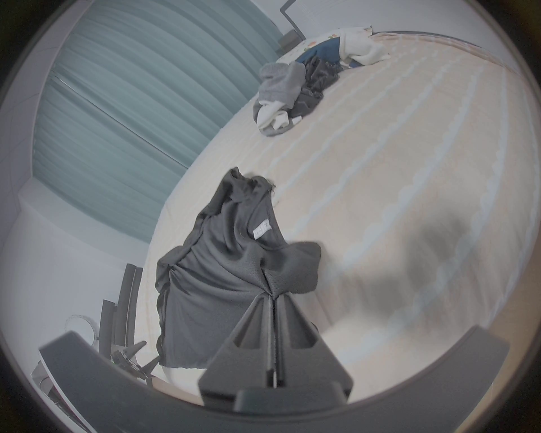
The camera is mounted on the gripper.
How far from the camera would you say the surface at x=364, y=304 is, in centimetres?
10.5 cm
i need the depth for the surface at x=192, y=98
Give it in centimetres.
103.6 cm
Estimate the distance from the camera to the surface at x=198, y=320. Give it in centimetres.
20.3 cm
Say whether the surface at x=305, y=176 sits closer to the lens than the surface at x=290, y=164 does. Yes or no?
yes
